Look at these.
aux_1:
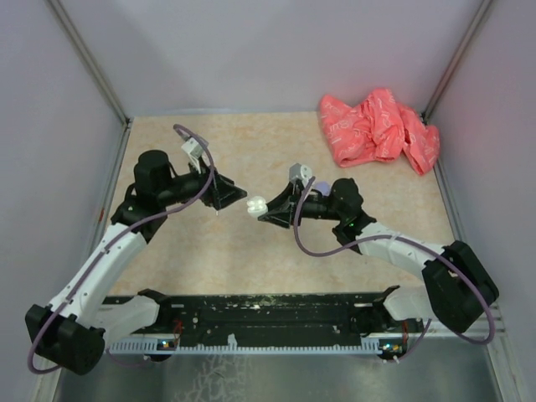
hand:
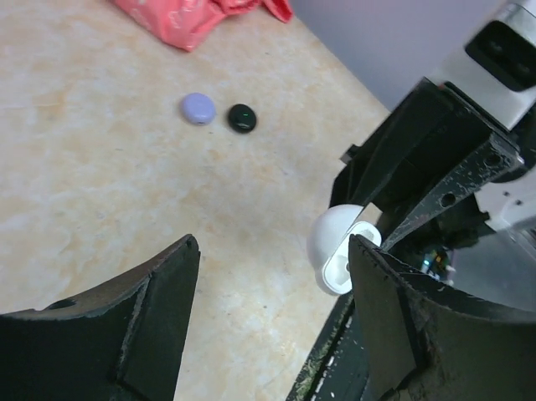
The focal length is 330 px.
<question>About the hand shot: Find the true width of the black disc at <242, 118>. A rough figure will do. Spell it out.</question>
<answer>Five centimetres</answer>
